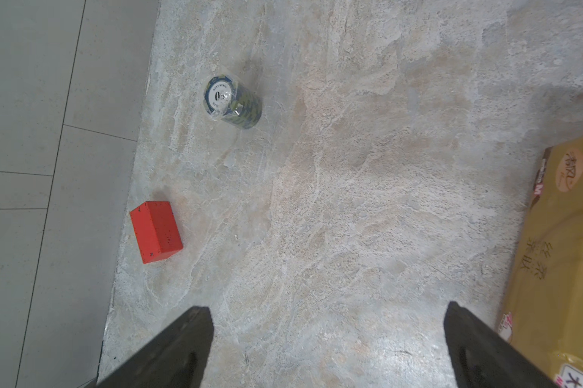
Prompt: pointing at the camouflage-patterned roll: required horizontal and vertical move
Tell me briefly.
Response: 88 mm left and 33 mm up, roughly.

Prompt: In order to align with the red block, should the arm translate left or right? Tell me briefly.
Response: Left.

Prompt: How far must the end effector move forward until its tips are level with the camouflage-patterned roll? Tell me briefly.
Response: Estimated 172 mm.

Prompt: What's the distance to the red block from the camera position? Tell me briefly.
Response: 274 mm, roughly.

